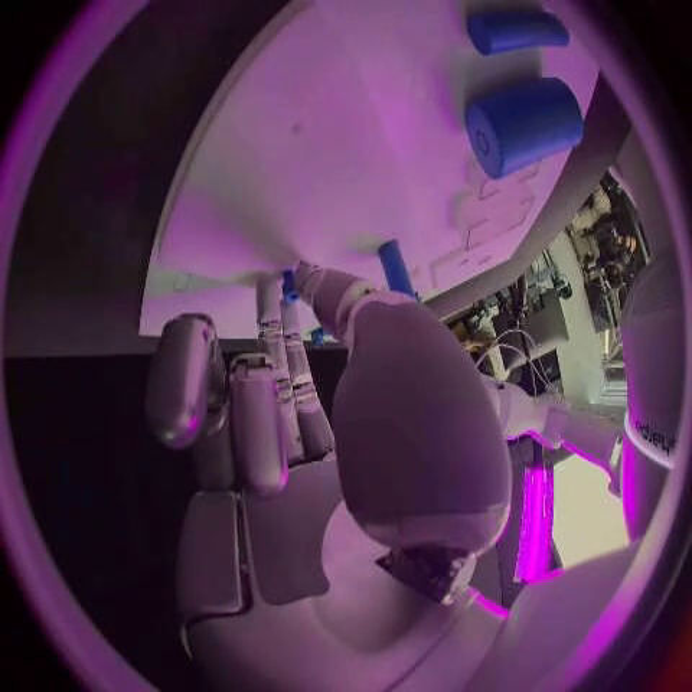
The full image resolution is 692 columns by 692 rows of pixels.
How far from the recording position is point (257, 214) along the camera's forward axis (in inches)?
3.41

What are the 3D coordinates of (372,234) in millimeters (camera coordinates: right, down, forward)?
(24, -66, 134)

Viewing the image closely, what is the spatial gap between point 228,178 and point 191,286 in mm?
80

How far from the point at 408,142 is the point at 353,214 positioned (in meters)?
0.048

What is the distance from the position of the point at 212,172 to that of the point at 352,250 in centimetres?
10.7

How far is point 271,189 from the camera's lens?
0.256 ft

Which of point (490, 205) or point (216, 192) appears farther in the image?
point (490, 205)

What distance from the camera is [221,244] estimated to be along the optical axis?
3.64 inches

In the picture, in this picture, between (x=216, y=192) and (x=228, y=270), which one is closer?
(x=216, y=192)

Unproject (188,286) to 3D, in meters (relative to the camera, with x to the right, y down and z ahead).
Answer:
(-0.108, -0.034, 0.111)

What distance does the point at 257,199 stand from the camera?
0.260 feet

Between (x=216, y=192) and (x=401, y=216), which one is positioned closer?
(x=216, y=192)

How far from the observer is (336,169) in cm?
8.0

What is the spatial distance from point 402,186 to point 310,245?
68 mm

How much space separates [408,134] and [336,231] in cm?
6.6

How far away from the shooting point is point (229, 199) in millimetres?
72

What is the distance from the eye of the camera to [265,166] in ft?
0.219

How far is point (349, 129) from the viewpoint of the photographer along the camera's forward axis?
0.063 meters

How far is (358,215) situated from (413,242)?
0.236ft

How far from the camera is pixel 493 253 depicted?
220mm

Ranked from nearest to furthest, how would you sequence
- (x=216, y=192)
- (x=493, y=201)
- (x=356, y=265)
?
(x=216, y=192) → (x=493, y=201) → (x=356, y=265)

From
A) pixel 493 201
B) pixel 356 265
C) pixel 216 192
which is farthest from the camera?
pixel 356 265

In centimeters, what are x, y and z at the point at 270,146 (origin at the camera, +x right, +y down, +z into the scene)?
(-2.8, -6.5, 6.0)
